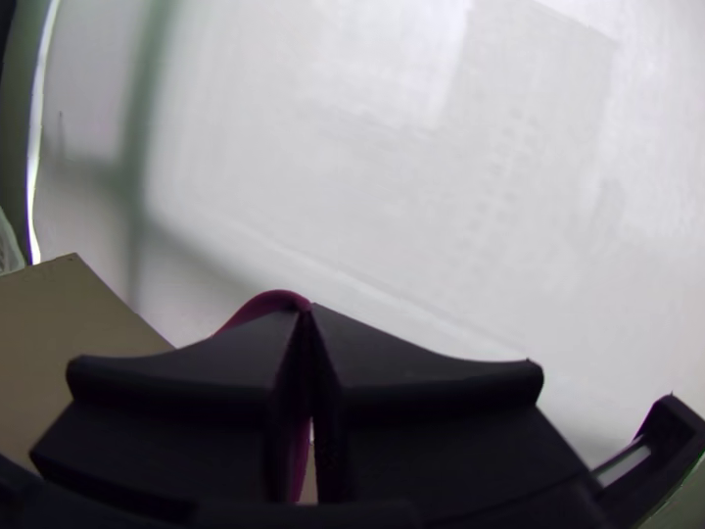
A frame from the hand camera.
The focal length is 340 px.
1. The spot at pixel (325, 103) — depth in centimeters? No need to be exact. Number only.
36
2. The spot at pixel (134, 267) — depth in centimeters? No need to be exact. Number only.
56
3. The spot at pixel (555, 80) — depth in centimeters? No need to be exact. Number only.
28
